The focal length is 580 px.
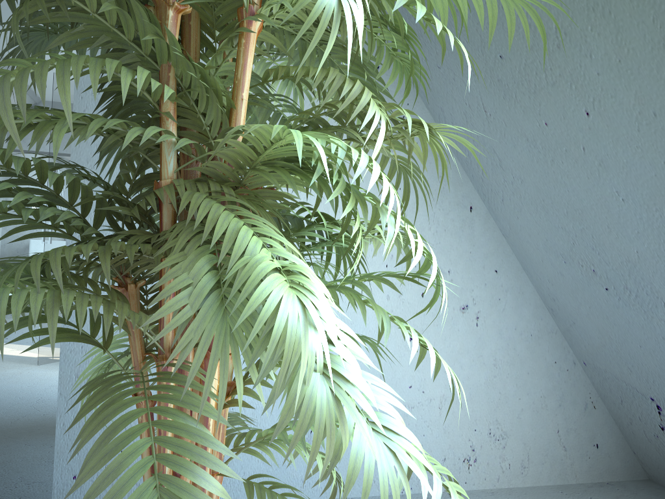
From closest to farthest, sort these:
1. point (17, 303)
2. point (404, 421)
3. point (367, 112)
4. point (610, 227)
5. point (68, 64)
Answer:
point (17, 303) → point (68, 64) → point (367, 112) → point (610, 227) → point (404, 421)

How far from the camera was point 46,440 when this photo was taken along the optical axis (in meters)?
1.80

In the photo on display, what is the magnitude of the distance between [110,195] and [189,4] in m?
0.31

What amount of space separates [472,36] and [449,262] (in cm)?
81

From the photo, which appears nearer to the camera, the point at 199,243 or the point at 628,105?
the point at 199,243

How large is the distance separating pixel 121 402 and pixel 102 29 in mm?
494

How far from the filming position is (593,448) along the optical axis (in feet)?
7.49

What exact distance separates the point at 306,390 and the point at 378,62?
697 mm

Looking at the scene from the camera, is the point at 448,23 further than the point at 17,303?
Yes

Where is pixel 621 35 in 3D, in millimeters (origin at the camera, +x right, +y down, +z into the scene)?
(618, -457, 1230)

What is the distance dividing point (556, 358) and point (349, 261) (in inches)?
59.5

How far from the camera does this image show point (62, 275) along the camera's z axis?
81 centimetres

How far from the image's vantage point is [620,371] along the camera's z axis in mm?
2042

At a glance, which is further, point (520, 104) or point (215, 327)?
point (520, 104)

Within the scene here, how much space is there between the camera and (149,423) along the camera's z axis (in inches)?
25.9

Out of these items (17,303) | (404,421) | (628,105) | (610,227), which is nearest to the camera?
(17,303)

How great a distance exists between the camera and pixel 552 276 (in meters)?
2.05

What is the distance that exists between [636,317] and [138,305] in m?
1.52

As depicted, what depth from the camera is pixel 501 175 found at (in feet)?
6.40

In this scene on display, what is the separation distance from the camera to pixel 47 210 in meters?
0.74

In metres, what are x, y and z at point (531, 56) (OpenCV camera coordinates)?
(0.52, -0.50, 1.50)

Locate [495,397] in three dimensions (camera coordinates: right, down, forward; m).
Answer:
(0.61, 0.56, 2.18)

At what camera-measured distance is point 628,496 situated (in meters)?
2.16
